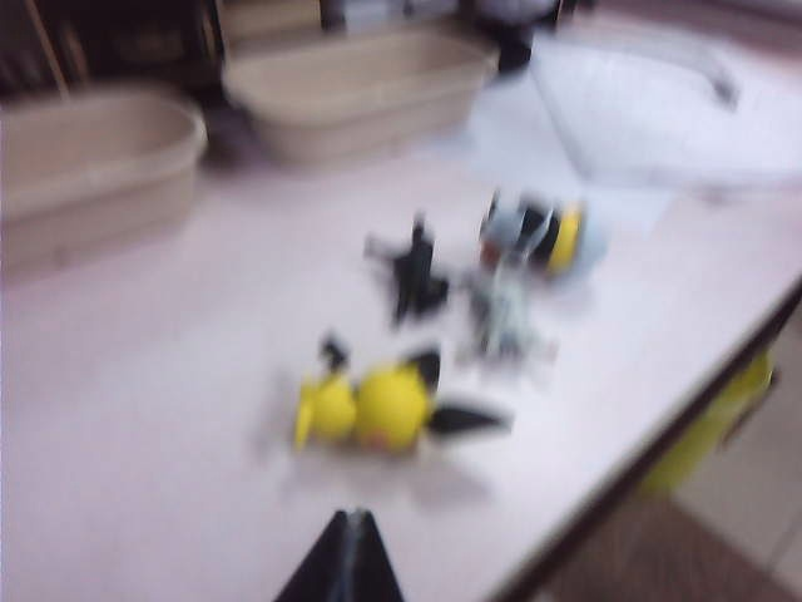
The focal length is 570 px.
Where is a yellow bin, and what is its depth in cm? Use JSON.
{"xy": [747, 385], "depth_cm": 83.8}
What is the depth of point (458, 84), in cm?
38.0
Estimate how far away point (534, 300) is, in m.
0.288
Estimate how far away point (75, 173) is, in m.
0.345
